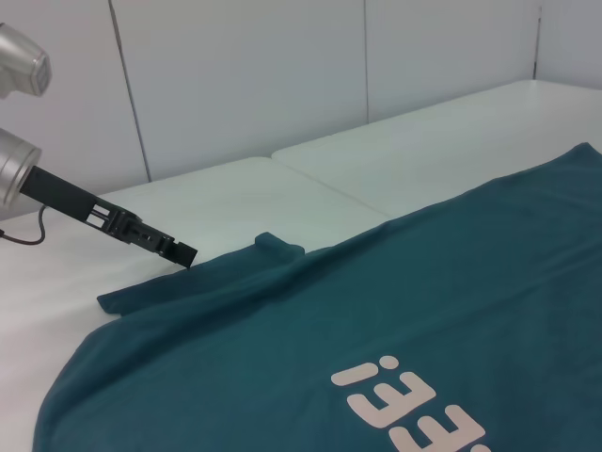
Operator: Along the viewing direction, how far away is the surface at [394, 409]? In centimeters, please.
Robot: 36.8 centimeters.
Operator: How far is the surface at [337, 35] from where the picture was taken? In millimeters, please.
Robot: 914 millimeters.
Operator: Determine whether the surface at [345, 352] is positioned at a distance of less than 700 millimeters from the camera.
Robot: Yep.
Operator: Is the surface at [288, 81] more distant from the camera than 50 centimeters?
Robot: Yep.
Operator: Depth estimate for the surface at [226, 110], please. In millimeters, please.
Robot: 856 millimeters.
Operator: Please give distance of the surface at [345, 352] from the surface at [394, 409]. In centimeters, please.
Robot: 6.7 centimeters.
